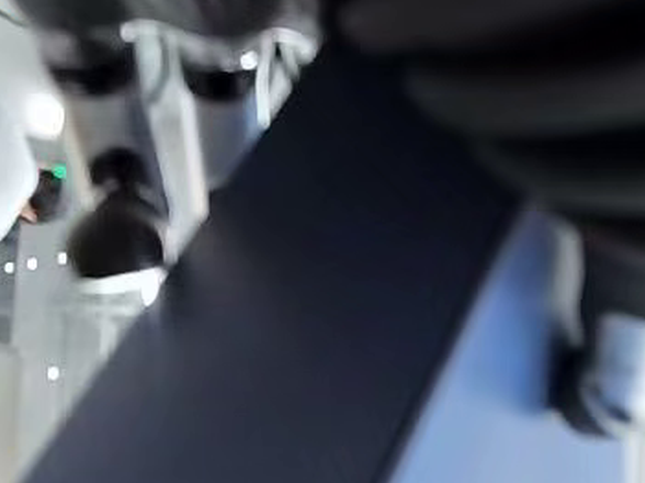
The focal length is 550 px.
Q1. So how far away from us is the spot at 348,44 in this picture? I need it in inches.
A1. 3.3 inches

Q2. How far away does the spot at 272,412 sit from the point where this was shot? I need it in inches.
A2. 2.7 inches

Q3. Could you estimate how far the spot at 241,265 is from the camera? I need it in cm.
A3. 7.9 centimeters

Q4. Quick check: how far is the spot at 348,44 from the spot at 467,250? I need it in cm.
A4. 3.5 centimeters

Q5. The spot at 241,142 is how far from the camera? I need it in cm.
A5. 12.5 centimeters

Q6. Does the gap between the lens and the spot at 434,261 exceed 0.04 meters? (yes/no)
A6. yes

